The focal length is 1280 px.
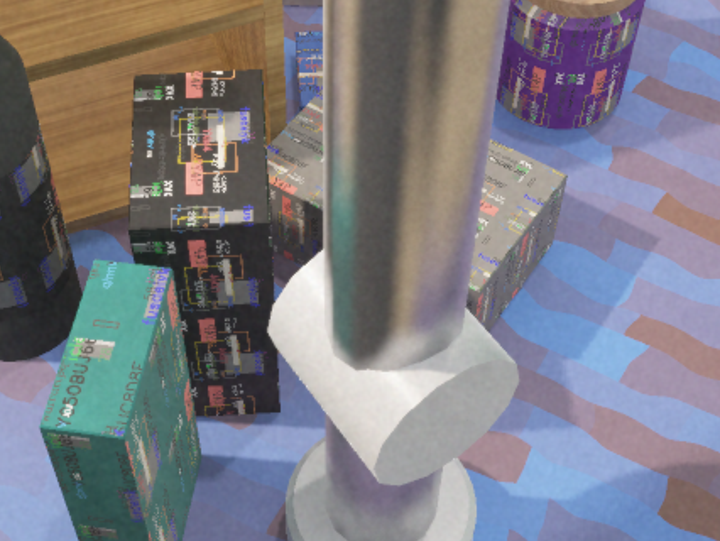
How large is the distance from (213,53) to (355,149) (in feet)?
1.605

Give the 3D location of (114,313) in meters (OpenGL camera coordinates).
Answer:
(-0.105, -0.018, -0.545)

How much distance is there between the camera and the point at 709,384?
2.403 feet

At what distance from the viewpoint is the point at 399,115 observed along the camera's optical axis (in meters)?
0.386

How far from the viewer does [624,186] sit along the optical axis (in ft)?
2.694

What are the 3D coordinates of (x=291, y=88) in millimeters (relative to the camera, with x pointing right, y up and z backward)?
(-47, 124, -869)

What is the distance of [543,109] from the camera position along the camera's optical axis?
2.725 feet

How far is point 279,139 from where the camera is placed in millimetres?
752

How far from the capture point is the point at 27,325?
709mm

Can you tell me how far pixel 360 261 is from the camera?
0.449m

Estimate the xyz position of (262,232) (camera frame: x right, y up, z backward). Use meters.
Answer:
(-0.045, 0.017, -0.587)

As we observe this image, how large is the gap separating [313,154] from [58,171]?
6.88 inches

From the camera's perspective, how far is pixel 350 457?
1.851ft

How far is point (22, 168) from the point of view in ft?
2.056
